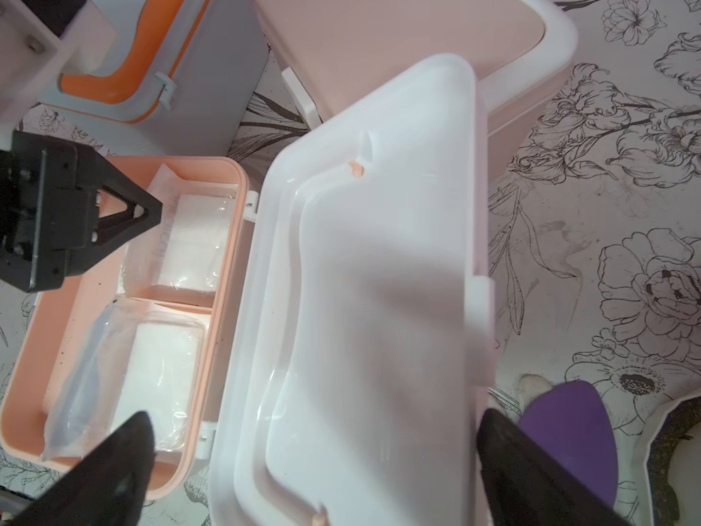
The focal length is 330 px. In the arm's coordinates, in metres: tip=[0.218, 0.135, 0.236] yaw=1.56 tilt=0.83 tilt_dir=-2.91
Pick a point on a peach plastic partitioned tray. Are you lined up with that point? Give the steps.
Peach plastic partitioned tray: pixel (67, 312)
Spot straight below the gripper: (375, 388)
Error right in the image ≈ -0.243 m
Error up in the image ≈ 0.055 m
Image right, in the arm's axes = (cos(yaw), sin(yaw)) = (cos(1.56), sin(1.56)) = (0.011, 1.000)
Image up, in the arm's axes = (-sin(yaw), cos(yaw)) = (-1.000, 0.011)
Move = error right × image right + error up × image up = -0.243 × (0.011, 1.000) + 0.055 × (-1.000, 0.011) = (-0.058, -0.242) m
Target = tip + move = (0.218, 0.135) + (-0.058, -0.242) = (0.160, -0.107) m
Distance to move = √((-0.058)² + (-0.242)²) = 0.249 m
Lined up (within 0.02 m)? 0.249 ≥ 0.02, so no
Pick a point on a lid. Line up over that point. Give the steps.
Lid: pixel (355, 18)
Spot straight below the gripper: (375, 388)
Error right in the image ≈ 0.010 m (as if seen from straight overhead; perspective puts the point's pixel left of the landing spot)
Error up in the image ≈ 0.239 m
Image right, in the arm's axes = (cos(yaw), sin(yaw)) = (cos(1.56), sin(1.56)) = (0.011, 1.000)
Image up, in the arm's axes = (-sin(yaw), cos(yaw)) = (-1.000, 0.011)
Move = error right × image right + error up × image up = 0.010 × (0.011, 1.000) + 0.239 × (-1.000, 0.011) = (-0.239, 0.013) m
Target = tip + move = (0.218, 0.135) + (-0.239, 0.013) = (-0.021, 0.148) m
Distance to move = √((-0.239)² + 0.013²) = 0.239 m
Lined up already (within 0.02 m)? 0.239 ≥ 0.02, so no
